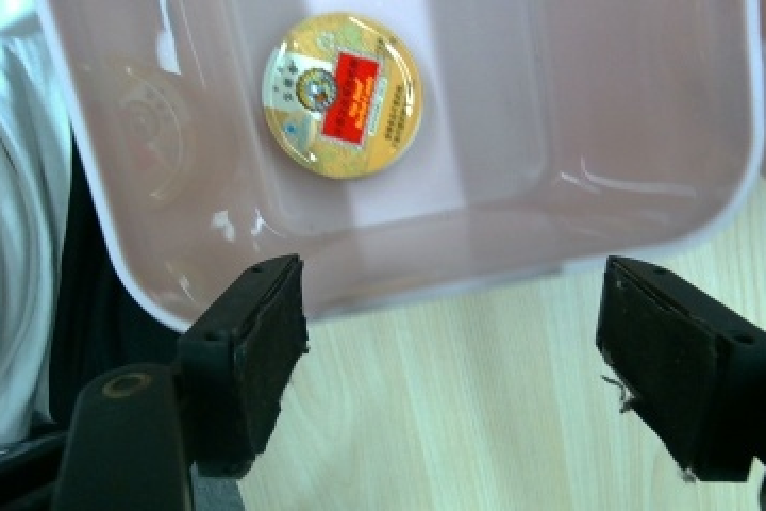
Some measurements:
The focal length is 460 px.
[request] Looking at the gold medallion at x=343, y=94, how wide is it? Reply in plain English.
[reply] The estimated width of the gold medallion at x=343, y=94 is 68 mm.
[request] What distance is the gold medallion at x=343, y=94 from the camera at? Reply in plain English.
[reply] The gold medallion at x=343, y=94 sits 199 mm from the camera.
